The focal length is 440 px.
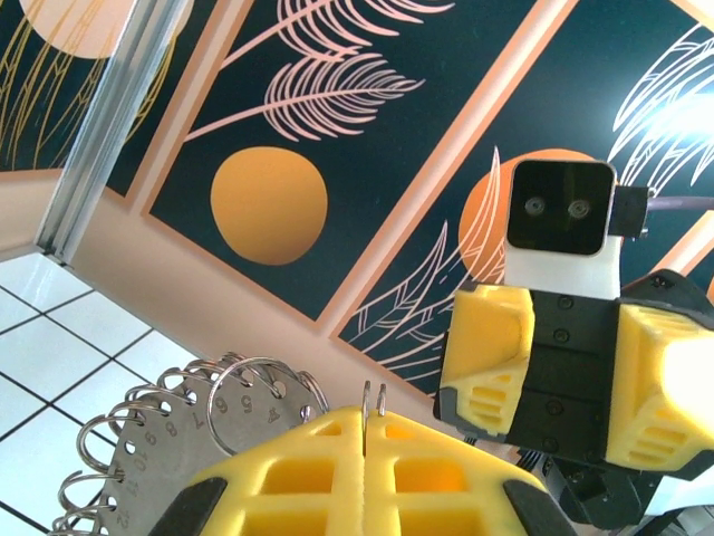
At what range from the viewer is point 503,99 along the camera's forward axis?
0.576 meters

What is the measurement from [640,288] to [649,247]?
1.401 feet

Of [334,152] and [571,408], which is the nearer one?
[571,408]

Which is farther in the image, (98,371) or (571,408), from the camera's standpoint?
(98,371)

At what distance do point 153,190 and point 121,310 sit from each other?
18.6 cm

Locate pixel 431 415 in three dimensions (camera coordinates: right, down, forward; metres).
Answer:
(0.124, 0.235, 0.712)

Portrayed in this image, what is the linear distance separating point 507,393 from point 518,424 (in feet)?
0.187

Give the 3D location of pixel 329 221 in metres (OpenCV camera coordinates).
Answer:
(-0.037, -0.072, 0.652)

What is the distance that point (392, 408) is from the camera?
721mm

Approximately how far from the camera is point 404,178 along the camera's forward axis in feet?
2.038

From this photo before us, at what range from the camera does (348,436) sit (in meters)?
0.077

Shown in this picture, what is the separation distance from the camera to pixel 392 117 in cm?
59.9

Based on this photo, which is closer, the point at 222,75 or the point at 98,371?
the point at 98,371

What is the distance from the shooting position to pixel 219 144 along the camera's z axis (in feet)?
2.093

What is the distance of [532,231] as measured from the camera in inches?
8.08

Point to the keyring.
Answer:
[374, 400]

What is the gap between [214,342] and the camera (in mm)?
723

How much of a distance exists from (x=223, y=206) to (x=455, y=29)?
402mm
